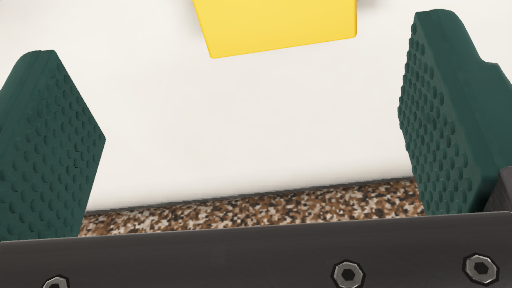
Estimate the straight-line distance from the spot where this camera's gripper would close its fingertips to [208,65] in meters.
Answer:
0.26

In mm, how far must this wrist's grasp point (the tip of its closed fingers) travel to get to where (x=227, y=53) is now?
208

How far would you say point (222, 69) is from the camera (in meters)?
0.39

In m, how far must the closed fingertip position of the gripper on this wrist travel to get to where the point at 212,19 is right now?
0.19

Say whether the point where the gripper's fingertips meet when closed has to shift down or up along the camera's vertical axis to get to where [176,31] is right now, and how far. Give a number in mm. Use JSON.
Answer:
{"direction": "up", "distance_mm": 73}

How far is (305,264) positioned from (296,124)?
382mm

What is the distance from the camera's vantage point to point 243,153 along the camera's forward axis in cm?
47.6

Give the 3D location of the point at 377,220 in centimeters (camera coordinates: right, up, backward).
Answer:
(1.8, -1.2, -6.7)

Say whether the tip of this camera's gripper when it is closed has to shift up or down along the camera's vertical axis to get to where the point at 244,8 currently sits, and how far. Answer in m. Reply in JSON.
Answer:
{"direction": "up", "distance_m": 0.075}

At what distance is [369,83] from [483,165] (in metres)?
0.33

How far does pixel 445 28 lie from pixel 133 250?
0.09 metres

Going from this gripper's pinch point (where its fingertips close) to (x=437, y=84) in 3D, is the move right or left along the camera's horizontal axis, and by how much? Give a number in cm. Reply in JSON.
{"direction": "right", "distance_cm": 4.5}

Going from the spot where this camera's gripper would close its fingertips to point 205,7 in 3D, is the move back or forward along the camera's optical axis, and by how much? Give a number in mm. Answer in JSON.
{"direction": "forward", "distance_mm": 171}

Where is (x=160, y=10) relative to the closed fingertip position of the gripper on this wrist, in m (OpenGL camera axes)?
(-0.069, 0.086, -0.214)

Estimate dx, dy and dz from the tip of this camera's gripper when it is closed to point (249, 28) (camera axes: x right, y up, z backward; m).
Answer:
(0.001, 0.064, -0.184)

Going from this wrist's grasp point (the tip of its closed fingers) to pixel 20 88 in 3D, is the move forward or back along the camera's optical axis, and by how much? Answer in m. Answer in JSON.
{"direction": "back", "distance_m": 0.021}

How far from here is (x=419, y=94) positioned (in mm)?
111

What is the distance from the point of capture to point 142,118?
1.423 feet

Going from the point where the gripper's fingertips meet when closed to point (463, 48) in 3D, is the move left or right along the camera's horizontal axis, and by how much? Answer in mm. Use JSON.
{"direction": "right", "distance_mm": 51}

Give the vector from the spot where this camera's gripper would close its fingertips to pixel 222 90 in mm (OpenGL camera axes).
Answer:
(-26, 31, -277)
